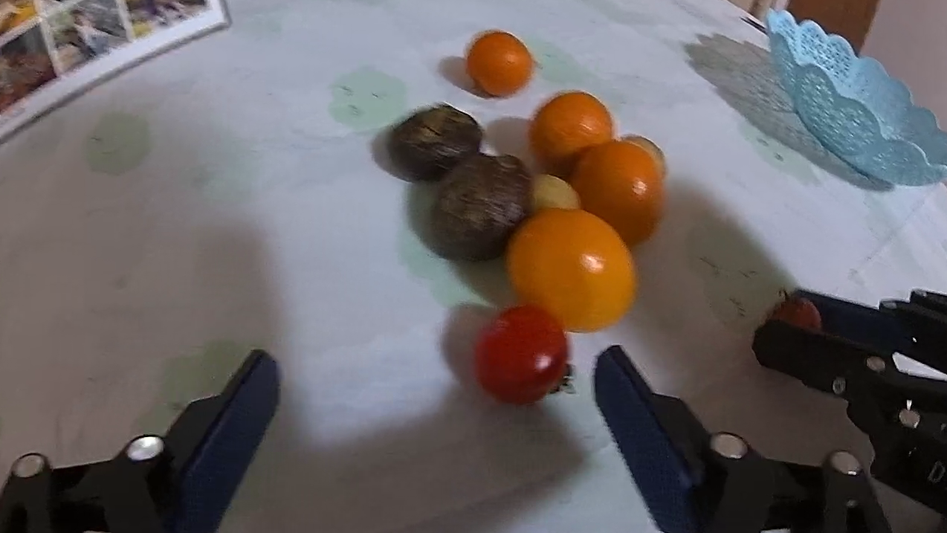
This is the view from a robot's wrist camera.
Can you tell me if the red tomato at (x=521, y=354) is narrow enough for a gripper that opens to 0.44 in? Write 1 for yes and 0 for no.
0
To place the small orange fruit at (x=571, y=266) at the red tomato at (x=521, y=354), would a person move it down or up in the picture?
down
